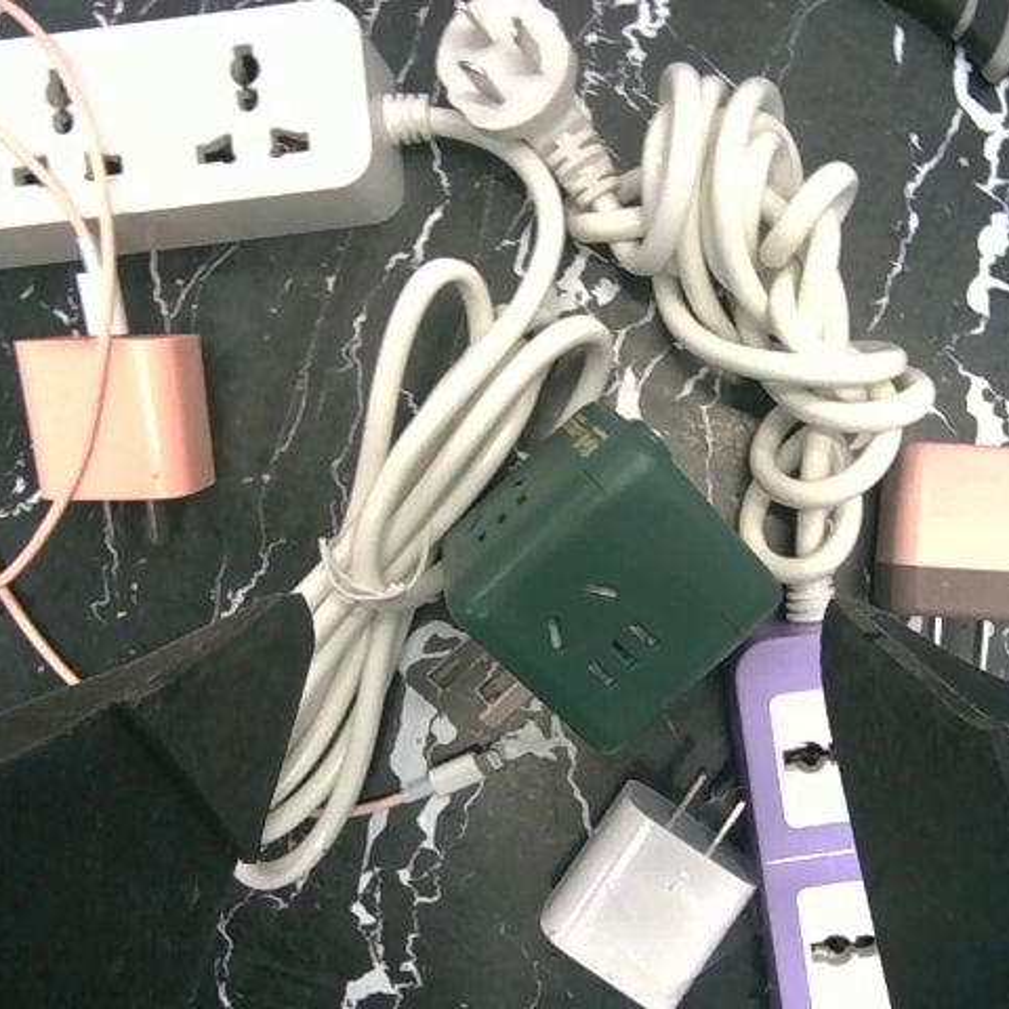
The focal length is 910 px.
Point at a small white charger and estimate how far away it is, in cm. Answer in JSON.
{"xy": [656, 888], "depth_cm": 23.3}
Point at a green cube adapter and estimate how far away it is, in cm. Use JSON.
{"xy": [612, 589], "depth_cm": 19.8}
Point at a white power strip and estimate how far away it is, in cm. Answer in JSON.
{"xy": [234, 95], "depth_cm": 23.1}
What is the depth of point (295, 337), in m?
0.26
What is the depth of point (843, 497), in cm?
22.0
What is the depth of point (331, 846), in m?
0.25
